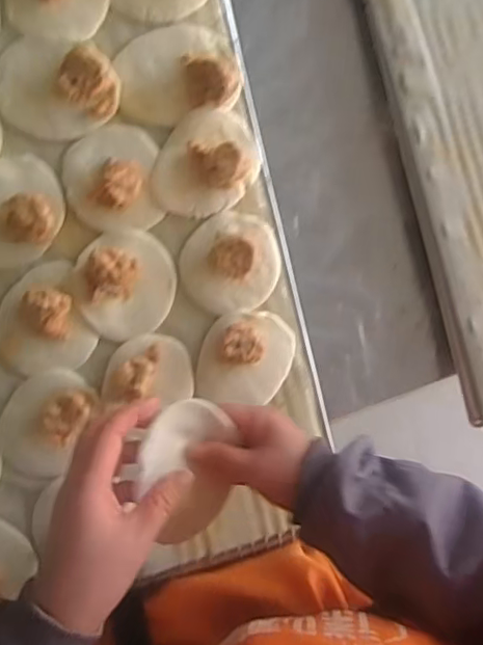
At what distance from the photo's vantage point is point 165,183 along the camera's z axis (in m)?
0.557

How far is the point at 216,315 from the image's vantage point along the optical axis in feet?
1.878

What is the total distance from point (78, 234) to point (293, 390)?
0.252m

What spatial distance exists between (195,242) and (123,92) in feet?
0.489

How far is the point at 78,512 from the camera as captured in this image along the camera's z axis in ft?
1.235

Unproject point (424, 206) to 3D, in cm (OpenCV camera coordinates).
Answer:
(19.8, -12.6, 63.9)

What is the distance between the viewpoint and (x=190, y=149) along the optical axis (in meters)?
0.551

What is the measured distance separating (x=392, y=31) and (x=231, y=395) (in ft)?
1.340

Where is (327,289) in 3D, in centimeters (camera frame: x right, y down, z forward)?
(9.4, -3.6, 64.3)

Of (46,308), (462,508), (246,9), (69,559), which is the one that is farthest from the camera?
(246,9)

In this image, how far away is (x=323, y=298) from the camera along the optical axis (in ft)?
2.101

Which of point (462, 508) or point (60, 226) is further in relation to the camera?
point (60, 226)

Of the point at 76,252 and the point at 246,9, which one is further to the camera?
the point at 246,9

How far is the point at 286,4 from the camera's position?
63.3cm

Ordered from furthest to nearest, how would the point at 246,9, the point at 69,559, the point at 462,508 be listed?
the point at 246,9 → the point at 462,508 → the point at 69,559

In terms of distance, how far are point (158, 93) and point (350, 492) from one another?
39.7 centimetres

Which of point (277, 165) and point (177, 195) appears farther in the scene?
point (277, 165)

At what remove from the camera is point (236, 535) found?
0.586 meters

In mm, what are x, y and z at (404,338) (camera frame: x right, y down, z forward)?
(184, 17, 664)

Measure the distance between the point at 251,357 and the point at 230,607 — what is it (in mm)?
218

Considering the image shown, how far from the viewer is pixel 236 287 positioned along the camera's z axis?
0.569 m

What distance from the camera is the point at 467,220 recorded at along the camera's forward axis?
2.071 ft

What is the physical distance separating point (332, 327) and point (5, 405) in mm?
331
